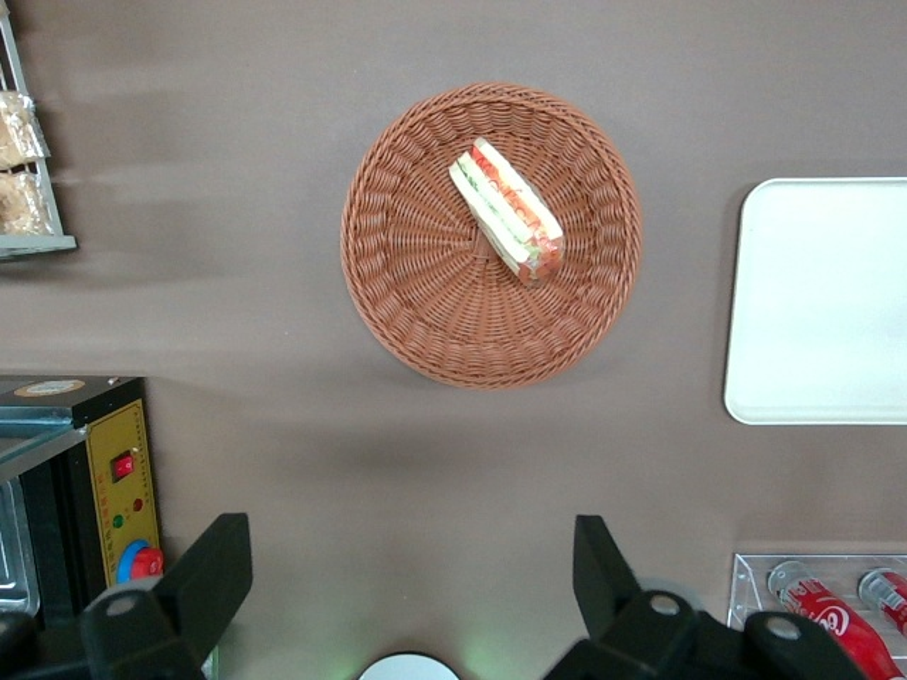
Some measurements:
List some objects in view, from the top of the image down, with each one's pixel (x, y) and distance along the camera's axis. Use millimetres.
1. plastic wrapped bread: [525, 234]; 463 mm
2. round wicker basket: [418, 269]; 585 mm
3. white rectangular tray: [818, 333]; 595 mm
4. black yellow machine: [80, 514]; 526 mm
5. red soda bottle: [792, 582]; 642 mm
6. clear plastic tray: [750, 594]; 662 mm

